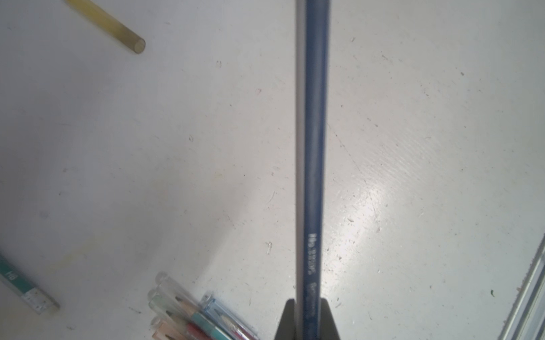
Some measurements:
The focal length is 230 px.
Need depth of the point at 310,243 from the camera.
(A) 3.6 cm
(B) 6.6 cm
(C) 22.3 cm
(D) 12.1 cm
B
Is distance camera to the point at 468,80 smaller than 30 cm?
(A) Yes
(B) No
A
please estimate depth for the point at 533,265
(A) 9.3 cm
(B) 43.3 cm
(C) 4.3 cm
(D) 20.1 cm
D
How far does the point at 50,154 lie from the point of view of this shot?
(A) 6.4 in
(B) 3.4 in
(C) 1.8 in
A
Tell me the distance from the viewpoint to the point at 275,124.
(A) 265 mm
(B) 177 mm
B
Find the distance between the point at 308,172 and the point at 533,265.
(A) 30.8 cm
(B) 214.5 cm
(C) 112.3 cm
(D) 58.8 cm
A
